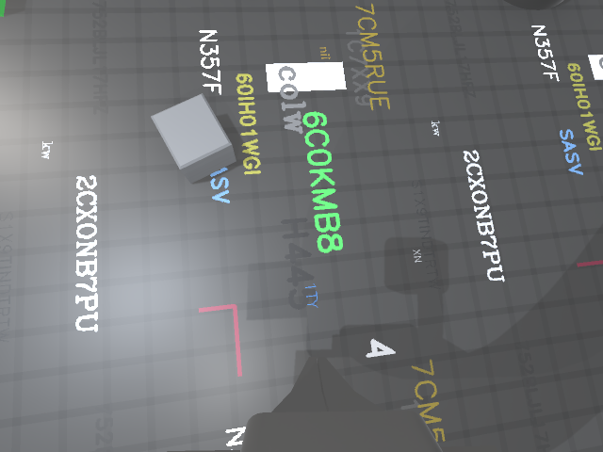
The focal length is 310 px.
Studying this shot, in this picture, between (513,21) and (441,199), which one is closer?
(441,199)

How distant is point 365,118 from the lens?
0.730 feet

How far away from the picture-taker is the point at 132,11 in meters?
0.217

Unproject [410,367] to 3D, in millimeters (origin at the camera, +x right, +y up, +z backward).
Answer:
(68, -89, -197)

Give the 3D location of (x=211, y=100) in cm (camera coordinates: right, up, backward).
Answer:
(-6.1, 8.5, -21.3)

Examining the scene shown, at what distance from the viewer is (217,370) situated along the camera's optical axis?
18.5 cm

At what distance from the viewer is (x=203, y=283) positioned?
19.2 centimetres

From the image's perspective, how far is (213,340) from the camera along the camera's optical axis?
18.7 centimetres

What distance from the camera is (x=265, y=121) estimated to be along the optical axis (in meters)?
0.214

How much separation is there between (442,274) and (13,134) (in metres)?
0.287

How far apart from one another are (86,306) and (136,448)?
0.084 metres

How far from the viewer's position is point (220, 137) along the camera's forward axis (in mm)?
179

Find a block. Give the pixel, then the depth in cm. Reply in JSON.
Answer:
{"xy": [195, 137], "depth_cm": 17.8}

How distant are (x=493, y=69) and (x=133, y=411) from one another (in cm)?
33.6

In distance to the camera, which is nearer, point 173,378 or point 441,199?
point 173,378

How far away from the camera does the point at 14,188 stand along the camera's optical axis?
0.623 ft

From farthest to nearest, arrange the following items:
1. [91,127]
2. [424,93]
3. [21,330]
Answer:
[424,93], [91,127], [21,330]

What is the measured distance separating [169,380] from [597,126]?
13.86 inches
